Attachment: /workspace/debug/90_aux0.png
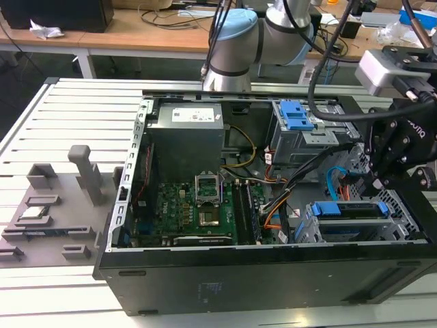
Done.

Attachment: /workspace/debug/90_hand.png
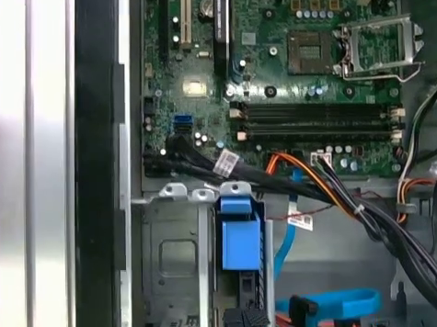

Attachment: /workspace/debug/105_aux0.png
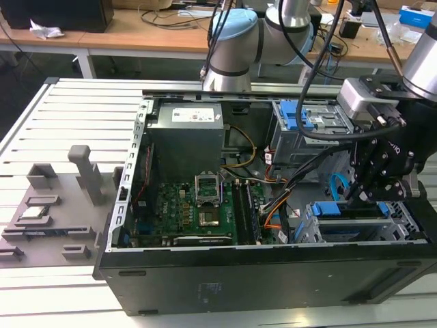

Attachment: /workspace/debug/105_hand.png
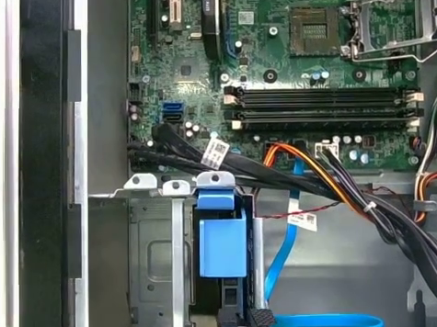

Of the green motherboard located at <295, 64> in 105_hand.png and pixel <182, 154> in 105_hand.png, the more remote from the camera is the green motherboard located at <295, 64> in 105_hand.png.
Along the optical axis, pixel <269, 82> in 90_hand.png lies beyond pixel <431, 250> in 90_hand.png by 8.5 centimeters.
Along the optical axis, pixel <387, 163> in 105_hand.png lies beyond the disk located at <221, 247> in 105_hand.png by 14.3 centimeters.
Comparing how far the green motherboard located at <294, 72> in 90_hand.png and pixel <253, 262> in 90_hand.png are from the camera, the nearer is pixel <253, 262> in 90_hand.png.
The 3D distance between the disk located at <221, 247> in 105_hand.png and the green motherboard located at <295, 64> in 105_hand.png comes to 20.6 centimeters.
